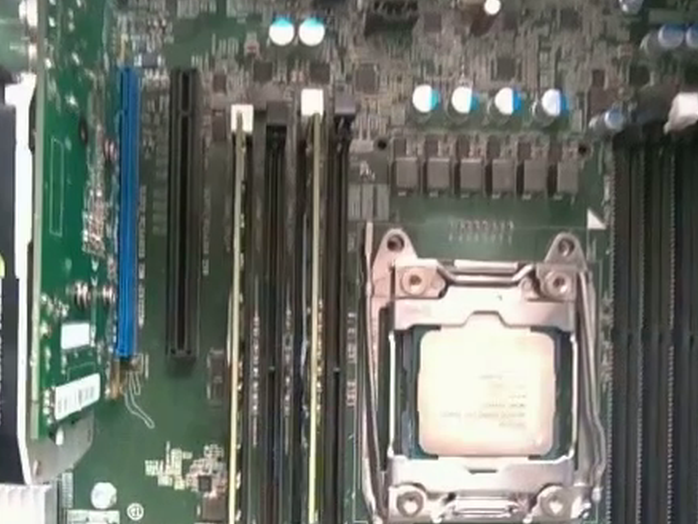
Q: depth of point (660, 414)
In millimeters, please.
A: 213 mm or so.
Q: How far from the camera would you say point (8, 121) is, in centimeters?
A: Estimated at 13.0 cm.
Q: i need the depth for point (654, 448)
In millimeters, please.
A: 210 mm or so.
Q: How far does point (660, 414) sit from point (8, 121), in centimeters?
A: About 20.8 cm, straight-line.
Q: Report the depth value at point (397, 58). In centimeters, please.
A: 21.4 cm, roughly.
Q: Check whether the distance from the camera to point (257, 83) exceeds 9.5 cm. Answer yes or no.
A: Yes.
